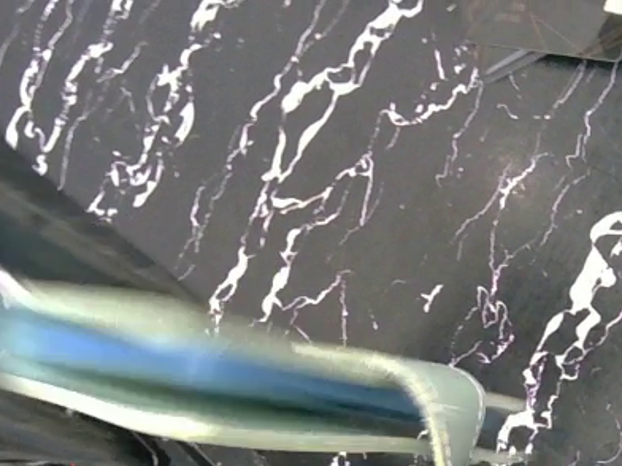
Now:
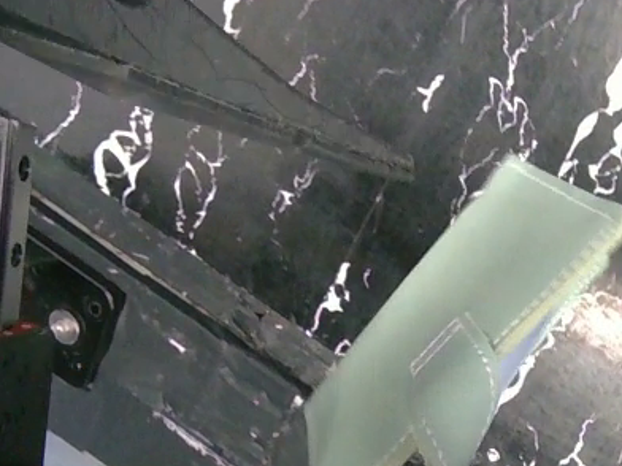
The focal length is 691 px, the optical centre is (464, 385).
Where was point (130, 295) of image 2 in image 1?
[174, 461]
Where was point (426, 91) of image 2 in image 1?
[427, 296]
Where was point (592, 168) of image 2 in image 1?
[559, 358]
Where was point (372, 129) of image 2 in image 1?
[383, 325]
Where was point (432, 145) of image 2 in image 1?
[428, 337]
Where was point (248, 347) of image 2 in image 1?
out of view
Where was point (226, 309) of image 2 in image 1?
out of view
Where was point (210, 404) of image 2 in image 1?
out of view
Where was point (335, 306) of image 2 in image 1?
out of view
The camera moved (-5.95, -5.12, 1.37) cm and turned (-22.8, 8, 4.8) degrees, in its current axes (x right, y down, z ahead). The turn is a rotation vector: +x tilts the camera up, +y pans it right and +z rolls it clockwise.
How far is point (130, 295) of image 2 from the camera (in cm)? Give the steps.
Same point in image 1: (174, 461)
Lens distortion: small
Corrected for the turn = (174, 461) rotated by (22.8, -8, -4.8) degrees = (37, 207)
Shift in x = 37 - 130 = -93 px
Pixels from centre = 37 - 464 = -427 px
Depth = (focal length · move right - pixels from centre · move ahead) / shift = (691 · (-5.95) - (-427) · 1.37) / (-93) = (-4111.45 - (-584.99)) / (-93) = -3526.46 / (-93) = 37.9 cm
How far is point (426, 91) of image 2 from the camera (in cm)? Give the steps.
Same point in image 1: (427, 296)
Lens distortion: small
Corrected for the turn = (427, 296) rotated by (22.8, -8, -4.8) degrees = (293, -13)
Shift in x = 293 - 426 = -133 px
Pixels from centre = 293 - 464 = -171 px
Depth = (focal length · move right - pixels from centre · move ahead) / shift = (691 · (-5.95) - (-171) · 1.37) / (-133) = (-4111.45 - (-234.27)) / (-133) = -3877.18 / (-133) = 29.2 cm
